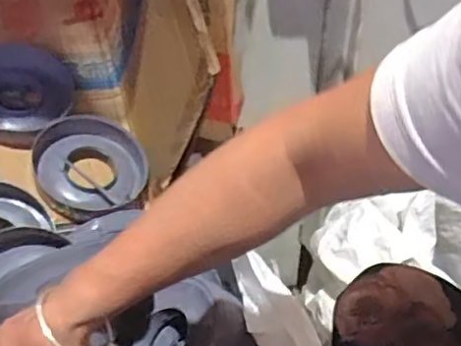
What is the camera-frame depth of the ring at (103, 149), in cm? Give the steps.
Opposite edges: (32, 168), (149, 169)
Physical size parallel to the image plane ≈ 17.2 cm
Apparent size = √((149 − 32)² + (169 − 168)²) = 117 px
Focal length ≈ 620 px
Depth = focal length × physical size ÷ apparent size = 620 × 17.2 ÷ 117 = 91.1 cm
